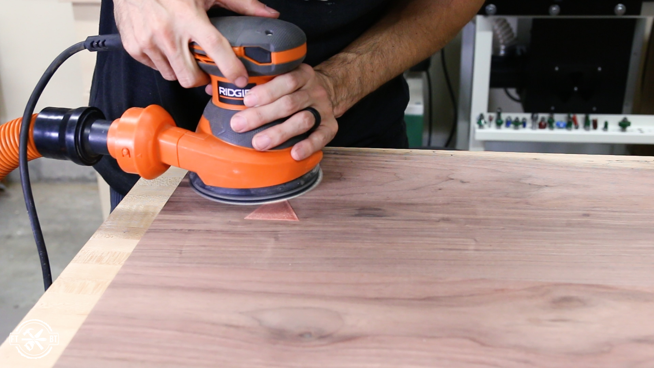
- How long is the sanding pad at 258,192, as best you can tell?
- 120 mm
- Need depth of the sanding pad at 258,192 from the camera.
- 804 mm
